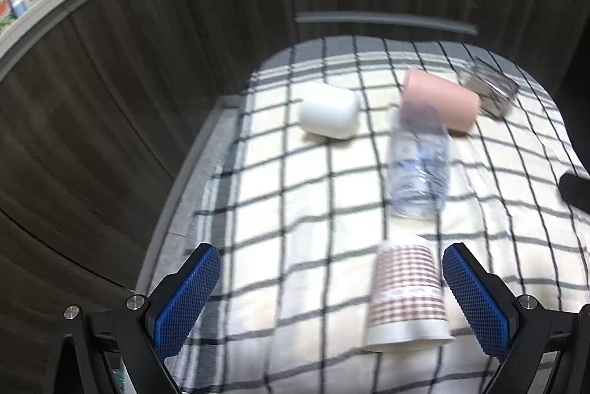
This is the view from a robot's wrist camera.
the pink cup seen at (457, 103) camera range (meters) = 0.316
nearer item, the white cup seen at (328, 109) vs the brown houndstooth paper cup seen at (406, 317) = brown houndstooth paper cup
the checked cloth seen at (272, 361) depth from viewpoint (meters) = 0.200
the white cup seen at (328, 109) width, estimated (meters) = 0.072
